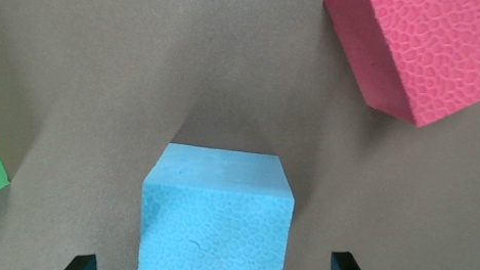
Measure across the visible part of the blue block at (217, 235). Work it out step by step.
Real size ≈ 5.6 cm
Endpoints: (141, 229), (286, 242)
Apparent size = √((286 − 141)² + (242 − 229)²) = 146 px
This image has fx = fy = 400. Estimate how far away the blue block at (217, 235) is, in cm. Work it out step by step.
Depth = focal length × real size / apparent size = 400 × 5.6 / 146 = 15.3 cm
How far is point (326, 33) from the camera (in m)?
0.200
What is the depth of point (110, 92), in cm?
20.5
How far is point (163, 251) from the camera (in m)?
0.153
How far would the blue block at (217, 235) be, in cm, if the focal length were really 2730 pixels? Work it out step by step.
Depth = focal length × real size / apparent size = 2730 × 5.6 / 146 = 104.7 cm
